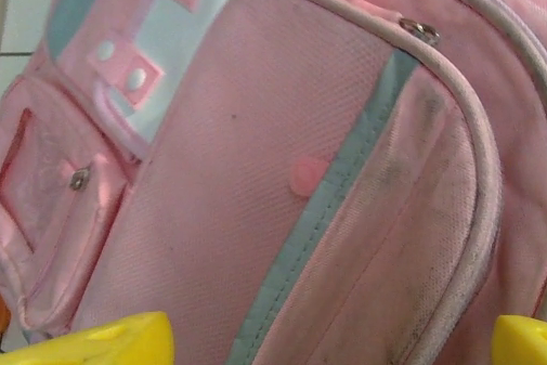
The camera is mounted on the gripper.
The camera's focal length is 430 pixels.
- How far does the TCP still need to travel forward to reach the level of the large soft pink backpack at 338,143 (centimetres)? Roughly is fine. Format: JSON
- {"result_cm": 6}
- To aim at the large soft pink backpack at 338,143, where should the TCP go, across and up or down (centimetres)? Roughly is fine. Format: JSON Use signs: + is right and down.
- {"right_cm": 0, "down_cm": -2}
